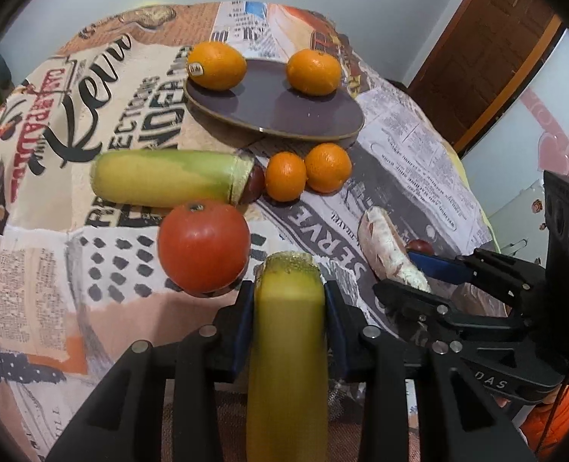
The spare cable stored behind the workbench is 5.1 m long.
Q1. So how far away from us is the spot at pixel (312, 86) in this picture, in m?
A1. About 0.228 m.

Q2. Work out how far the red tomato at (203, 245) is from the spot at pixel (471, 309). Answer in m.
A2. About 0.243 m.

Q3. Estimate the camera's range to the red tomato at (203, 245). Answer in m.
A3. About 0.100 m.

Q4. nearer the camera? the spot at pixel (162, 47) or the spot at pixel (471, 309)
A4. The spot at pixel (471, 309).

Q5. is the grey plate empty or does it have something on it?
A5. The middle of the plate is bare, but two round orange items sit at its rim.

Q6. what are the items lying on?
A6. They are on a light cloth printed with dark butterfly and script-like patterns.

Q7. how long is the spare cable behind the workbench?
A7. 5.1 m

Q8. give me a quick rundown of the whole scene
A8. Black gripper fingers are at the bottom and right, around a long yellow-green piece that looks like produce. Nearby on a patterned cloth are a round red item, another yellow-green piece and some small orange round ones. A grey plate with two orange items at its rim is at the back.

